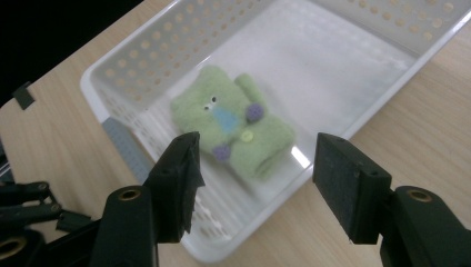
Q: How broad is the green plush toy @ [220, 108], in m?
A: About 0.075 meters
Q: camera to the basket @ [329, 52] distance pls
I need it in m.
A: About 0.277 meters
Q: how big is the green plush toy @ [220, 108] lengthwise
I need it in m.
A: About 0.111 meters
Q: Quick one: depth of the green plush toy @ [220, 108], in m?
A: About 0.223 meters
